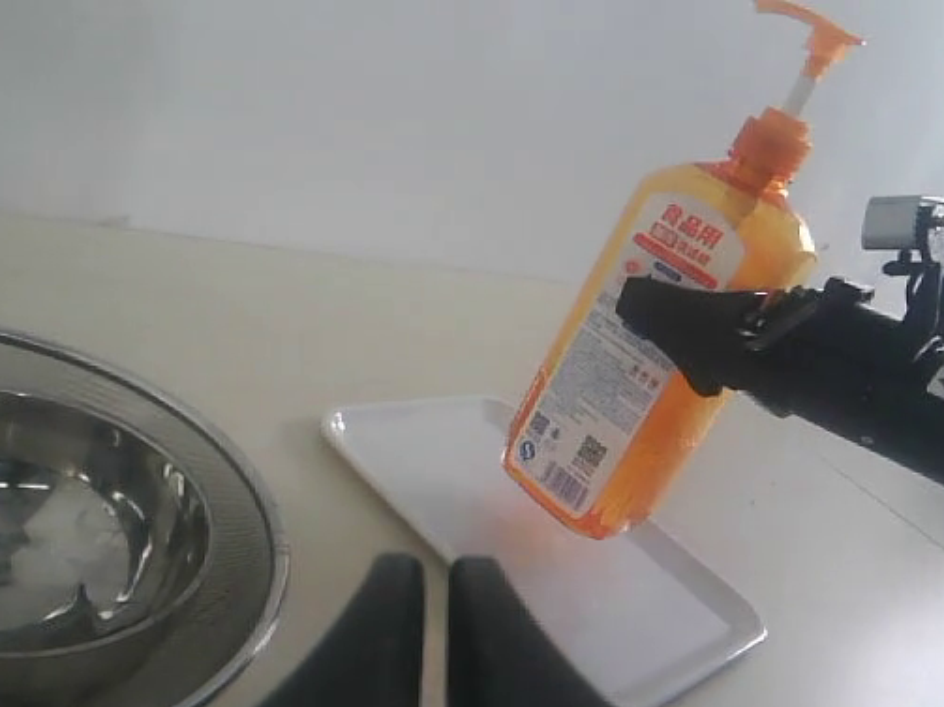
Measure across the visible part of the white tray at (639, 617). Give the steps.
Real size: about 25.8 cm
Edges: (388, 403), (706, 675)
Size in the image = sqrt((706 - 388)^2 + (675 - 403)^2) = 418 px
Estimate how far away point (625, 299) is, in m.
0.422
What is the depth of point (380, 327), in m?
0.730
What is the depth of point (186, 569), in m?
0.307
